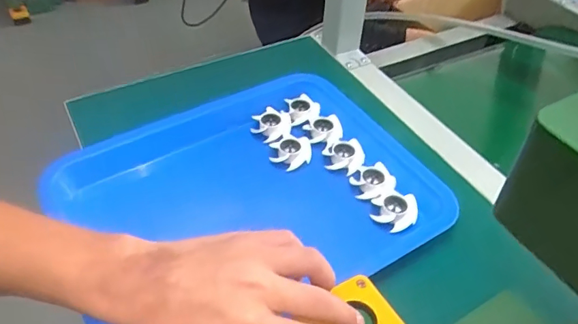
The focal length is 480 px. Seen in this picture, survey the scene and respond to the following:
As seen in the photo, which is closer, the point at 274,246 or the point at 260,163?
the point at 274,246

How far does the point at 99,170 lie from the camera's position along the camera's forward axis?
49.0cm

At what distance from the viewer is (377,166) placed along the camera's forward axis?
1.612 ft

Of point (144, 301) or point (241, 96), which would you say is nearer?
point (144, 301)

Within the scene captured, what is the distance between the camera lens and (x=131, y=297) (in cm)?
29.3

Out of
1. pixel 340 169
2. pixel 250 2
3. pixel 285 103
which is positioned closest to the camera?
pixel 340 169

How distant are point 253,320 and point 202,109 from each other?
29.6 cm

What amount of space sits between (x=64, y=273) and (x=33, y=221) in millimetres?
50

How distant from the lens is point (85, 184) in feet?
1.59

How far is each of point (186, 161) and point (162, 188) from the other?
3.9cm

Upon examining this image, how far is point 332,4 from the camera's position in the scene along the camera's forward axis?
0.64 meters

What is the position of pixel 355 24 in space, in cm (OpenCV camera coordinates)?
(9.3, -19.3, 66.6)

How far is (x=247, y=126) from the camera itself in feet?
1.81

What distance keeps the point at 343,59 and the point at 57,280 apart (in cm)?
48.1

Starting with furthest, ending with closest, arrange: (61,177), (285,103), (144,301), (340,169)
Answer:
(285,103) > (340,169) > (61,177) > (144,301)

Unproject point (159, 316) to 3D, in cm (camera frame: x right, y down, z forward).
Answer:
(-7.7, 9.3, 28.6)

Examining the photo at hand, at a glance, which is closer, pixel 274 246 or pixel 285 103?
pixel 274 246

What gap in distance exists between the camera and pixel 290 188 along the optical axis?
20.31 inches

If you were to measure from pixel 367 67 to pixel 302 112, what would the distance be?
15.1cm

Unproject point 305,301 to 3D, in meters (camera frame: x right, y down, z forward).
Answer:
(0.010, 0.088, 0.299)

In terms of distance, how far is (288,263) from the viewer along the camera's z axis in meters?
0.30

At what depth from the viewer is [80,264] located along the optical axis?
11.76 inches

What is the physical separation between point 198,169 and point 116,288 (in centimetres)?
24.9
